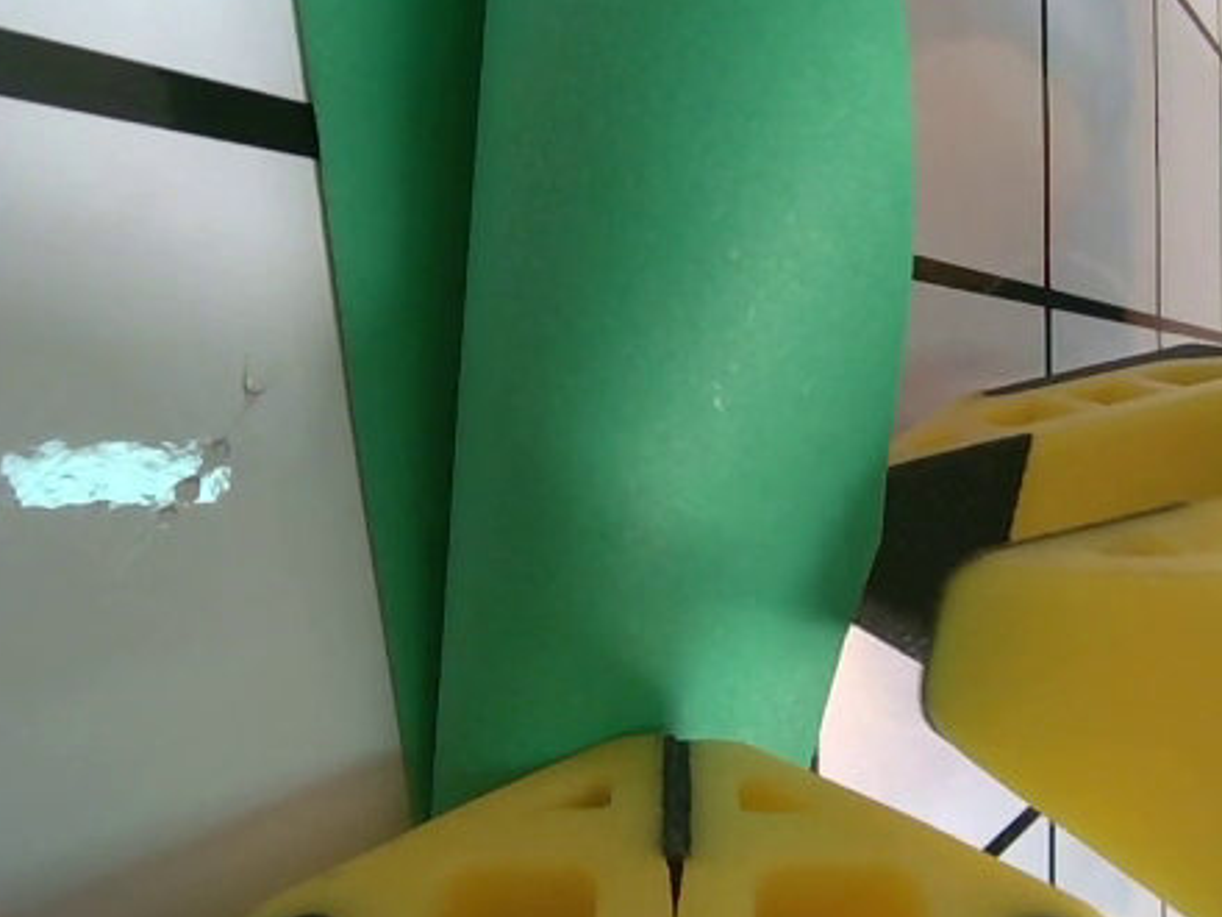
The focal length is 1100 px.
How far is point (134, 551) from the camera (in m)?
0.070
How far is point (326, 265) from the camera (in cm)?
8.1
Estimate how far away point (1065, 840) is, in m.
0.227
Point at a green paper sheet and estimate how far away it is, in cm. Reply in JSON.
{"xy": [695, 234], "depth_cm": 7.9}
